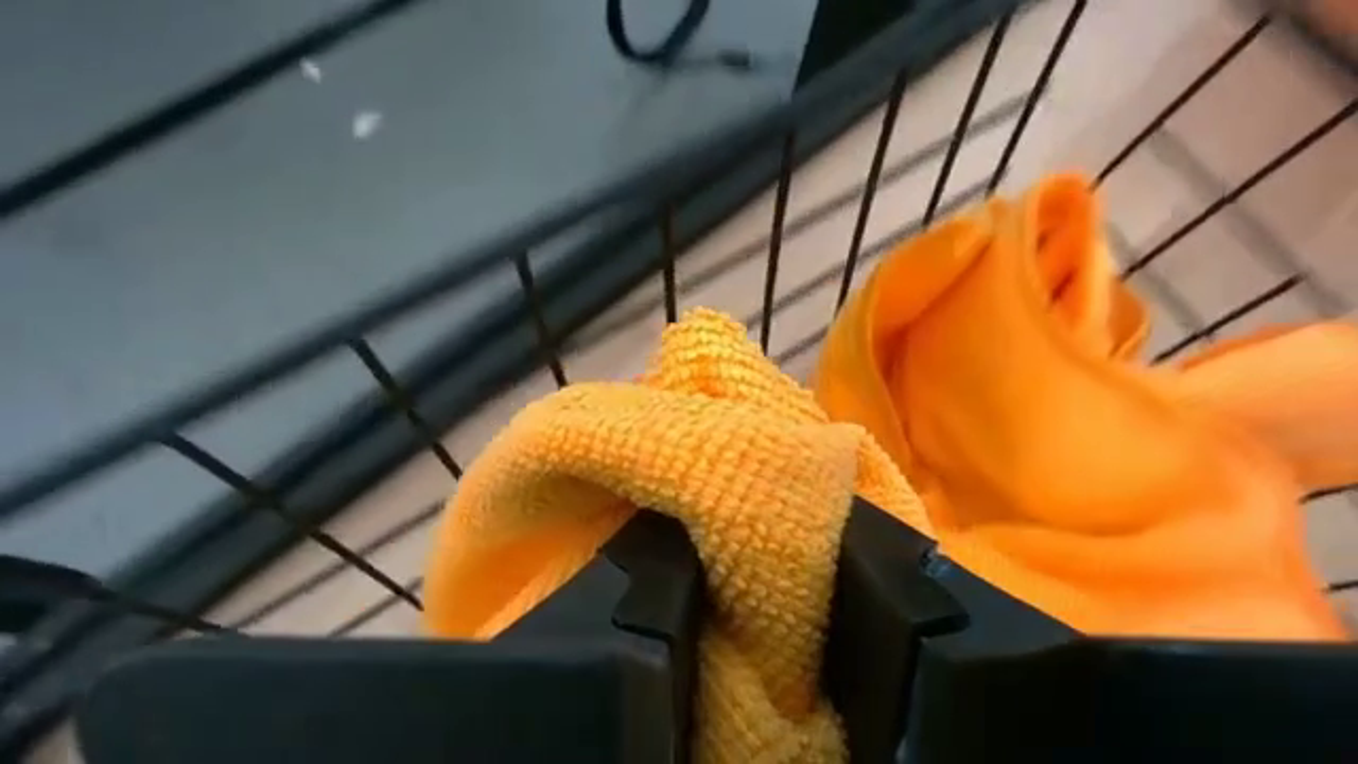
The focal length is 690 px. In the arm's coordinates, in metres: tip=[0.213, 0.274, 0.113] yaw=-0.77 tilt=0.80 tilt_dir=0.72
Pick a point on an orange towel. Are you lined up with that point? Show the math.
Orange towel: pixel (750, 499)
Spot straight below the gripper: (747, 509)
Gap right in the picture: about -0.004 m
Gap up in the picture: about -0.008 m
Picture right, in the arm's axes = (cos(yaw), sin(yaw)) = (cos(-0.77), sin(-0.77)) = (0.718, -0.696)
Picture up, in the arm's axes = (-sin(yaw), cos(yaw)) = (0.696, 0.718)
Move = gap right * picture right + gap up * picture up = -0.004 * (0.718, -0.696) + (-0.008) * (0.696, 0.718) = (-0.008, -0.003) m
Target = tip + move = (0.213, 0.274) + (-0.008, -0.003) = (0.205, 0.271) m
Distance to move = sqrt((-0.008)^2 + (-0.003)^2) = 0.009 m
Lined up (within 0.02 m)? 0.009 < 0.02, so yes
